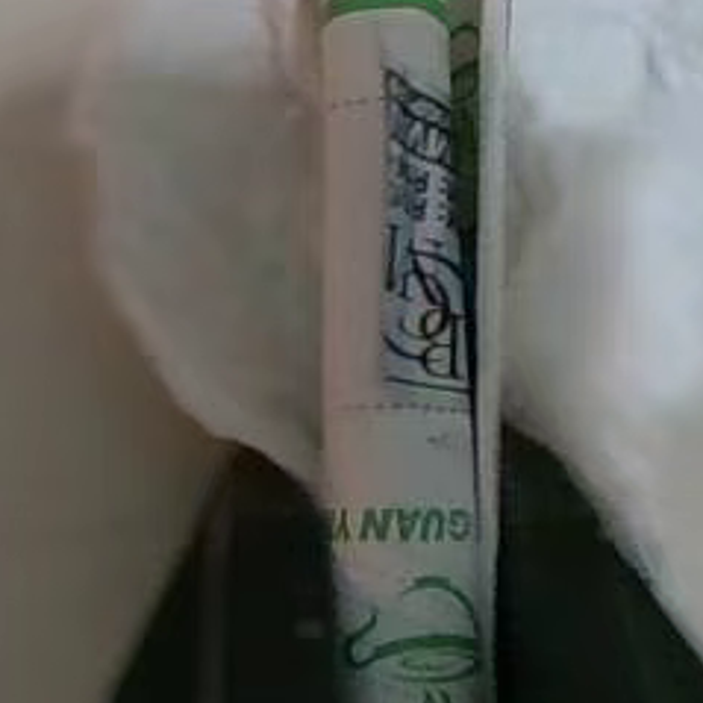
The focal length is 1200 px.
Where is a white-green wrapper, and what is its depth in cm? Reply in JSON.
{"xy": [398, 286], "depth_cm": 9.1}
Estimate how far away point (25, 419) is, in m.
0.096
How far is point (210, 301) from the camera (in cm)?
9.3
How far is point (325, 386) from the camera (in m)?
0.089
